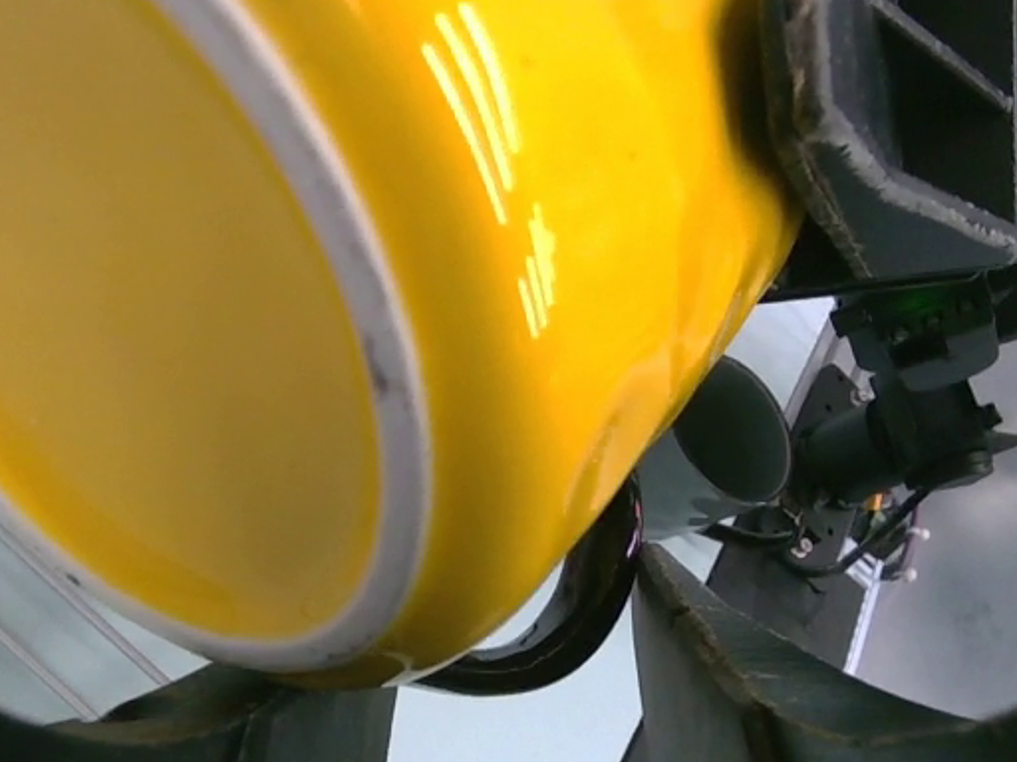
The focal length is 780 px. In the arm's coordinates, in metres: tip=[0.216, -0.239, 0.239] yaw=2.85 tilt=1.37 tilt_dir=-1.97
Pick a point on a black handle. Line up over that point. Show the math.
Black handle: at (569, 618)
Where the gripper would land: (263, 717)
Offset right in the image ≈ 0.004 m
Offset up in the image ≈ -0.013 m, after correcting for the viewing angle (in raw pixels, the point is above the landing spot)
Image right, in the arm's axes = (cos(yaw), sin(yaw)) = (cos(2.85), sin(2.85)) = (-0.958, 0.287)
Image up, in the arm's axes = (-sin(yaw), cos(yaw)) = (-0.287, -0.958)
Move = offset right * image right + offset up * image up = 0.004 * (-0.958, 0.287) + (-0.013) * (-0.287, -0.958) = (0.000, 0.014) m
New position = tip + move = (0.216, -0.239) + (0.000, 0.014) = (0.216, -0.225) m
Length of the move = sqrt(0.000^2 + 0.014^2) = 0.014 m
Lined up before the move (within 0.02 m)? 0.014 < 0.02, so yes
